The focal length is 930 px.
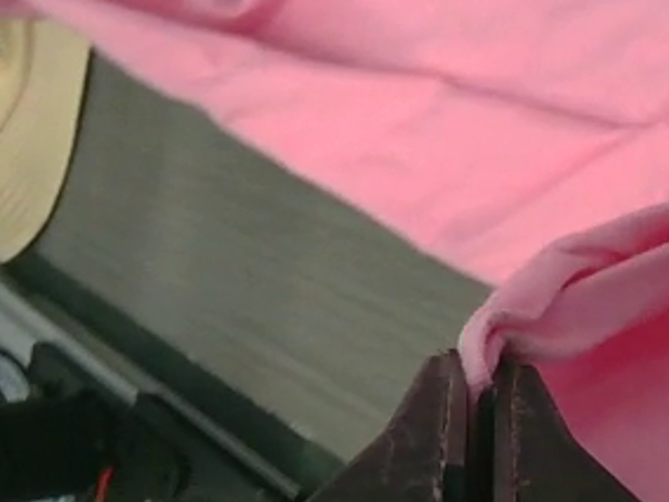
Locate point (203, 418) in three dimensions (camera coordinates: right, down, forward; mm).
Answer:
(-70, 92, 527)

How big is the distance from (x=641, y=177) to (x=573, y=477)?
0.232 metres

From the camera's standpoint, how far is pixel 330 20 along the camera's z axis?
44.7 cm

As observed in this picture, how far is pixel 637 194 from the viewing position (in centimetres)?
30.2

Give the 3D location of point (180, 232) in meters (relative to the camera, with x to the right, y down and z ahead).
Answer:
(-0.085, -0.011, 0.552)

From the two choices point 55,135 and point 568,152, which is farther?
point 55,135

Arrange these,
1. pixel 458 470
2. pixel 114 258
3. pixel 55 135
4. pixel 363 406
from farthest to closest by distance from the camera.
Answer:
pixel 55 135 → pixel 114 258 → pixel 363 406 → pixel 458 470

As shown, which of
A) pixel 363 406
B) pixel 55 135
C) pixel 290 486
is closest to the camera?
pixel 363 406

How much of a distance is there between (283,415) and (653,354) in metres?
0.296

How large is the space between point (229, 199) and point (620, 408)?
0.349m

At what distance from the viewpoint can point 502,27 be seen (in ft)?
1.185

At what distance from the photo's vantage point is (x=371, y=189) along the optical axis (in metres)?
0.408

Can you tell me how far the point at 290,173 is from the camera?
0.471 meters

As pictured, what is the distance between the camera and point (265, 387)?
48.3 cm

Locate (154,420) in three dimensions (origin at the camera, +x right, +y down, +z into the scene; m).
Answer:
(-0.100, 0.097, 0.552)

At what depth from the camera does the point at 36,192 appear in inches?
26.79

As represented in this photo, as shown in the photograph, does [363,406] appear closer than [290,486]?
Yes

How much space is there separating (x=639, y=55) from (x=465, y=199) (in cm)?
9.0

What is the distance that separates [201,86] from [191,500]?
0.746 feet

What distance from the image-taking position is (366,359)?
0.422 metres

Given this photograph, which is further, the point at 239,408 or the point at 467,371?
the point at 239,408

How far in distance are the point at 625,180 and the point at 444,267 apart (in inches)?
3.92

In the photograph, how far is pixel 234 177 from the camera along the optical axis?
51.0 centimetres
